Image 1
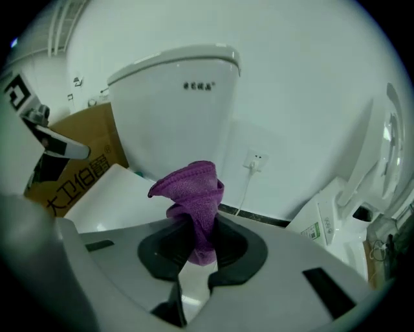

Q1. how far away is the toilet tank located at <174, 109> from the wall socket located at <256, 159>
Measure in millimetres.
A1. 346 mm

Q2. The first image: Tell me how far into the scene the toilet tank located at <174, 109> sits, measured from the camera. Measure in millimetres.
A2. 157 mm

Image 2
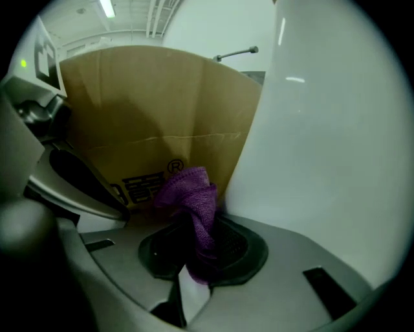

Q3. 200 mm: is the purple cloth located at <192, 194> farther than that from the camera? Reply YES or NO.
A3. NO

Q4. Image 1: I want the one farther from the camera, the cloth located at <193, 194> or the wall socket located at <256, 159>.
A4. the wall socket

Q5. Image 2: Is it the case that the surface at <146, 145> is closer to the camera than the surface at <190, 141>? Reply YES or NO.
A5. YES

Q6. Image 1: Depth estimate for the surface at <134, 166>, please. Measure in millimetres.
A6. 313 mm

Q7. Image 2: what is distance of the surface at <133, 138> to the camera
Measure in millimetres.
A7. 122 mm

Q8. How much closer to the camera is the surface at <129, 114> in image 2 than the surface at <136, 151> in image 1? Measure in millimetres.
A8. 161 mm

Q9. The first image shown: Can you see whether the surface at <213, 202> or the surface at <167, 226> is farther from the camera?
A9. the surface at <213, 202>

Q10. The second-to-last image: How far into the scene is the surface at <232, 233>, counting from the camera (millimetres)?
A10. 67 mm

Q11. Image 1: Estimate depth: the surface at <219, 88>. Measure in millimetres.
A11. 119 mm

